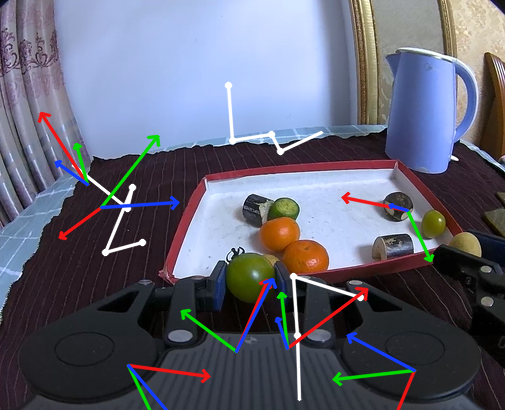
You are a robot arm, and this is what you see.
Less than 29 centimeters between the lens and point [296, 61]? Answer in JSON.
{"result": false}

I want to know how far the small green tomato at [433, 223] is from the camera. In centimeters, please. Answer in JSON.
{"result_cm": 21.4}

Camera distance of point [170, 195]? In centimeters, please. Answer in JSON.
{"result_cm": 39.2}

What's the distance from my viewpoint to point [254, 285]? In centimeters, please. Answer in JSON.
{"result_cm": 12.9}

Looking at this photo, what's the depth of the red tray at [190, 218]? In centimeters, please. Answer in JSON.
{"result_cm": 28.7}

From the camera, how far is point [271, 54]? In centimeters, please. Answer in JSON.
{"result_cm": 67.7}

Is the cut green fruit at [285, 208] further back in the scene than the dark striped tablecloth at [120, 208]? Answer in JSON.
{"result": false}

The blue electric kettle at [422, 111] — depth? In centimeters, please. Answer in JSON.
{"result_cm": 30.9}

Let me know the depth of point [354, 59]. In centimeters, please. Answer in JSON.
{"result_cm": 57.9}

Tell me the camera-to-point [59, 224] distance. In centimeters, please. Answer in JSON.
{"result_cm": 36.8}

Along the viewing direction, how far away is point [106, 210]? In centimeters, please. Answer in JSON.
{"result_cm": 38.3}

